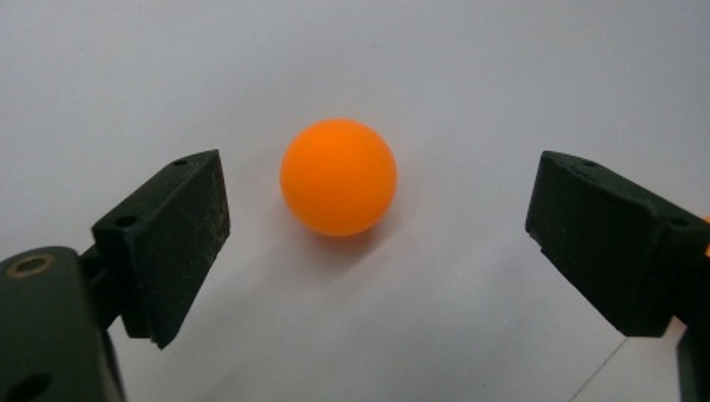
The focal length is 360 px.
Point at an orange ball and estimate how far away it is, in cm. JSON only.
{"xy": [339, 168], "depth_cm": 11.1}
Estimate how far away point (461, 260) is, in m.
0.137
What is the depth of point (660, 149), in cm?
16.5
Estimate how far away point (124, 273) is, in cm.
6.5
